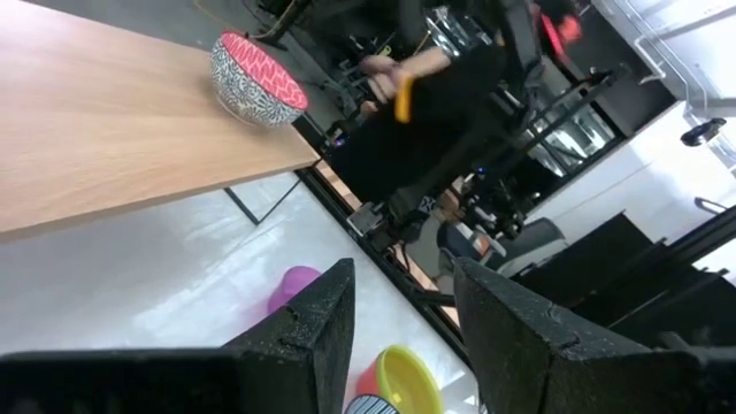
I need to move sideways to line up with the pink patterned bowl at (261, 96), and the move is thirteen centimetres to the left.
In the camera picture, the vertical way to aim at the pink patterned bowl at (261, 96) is up.
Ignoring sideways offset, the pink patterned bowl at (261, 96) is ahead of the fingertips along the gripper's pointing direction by thirty-two centimetres.
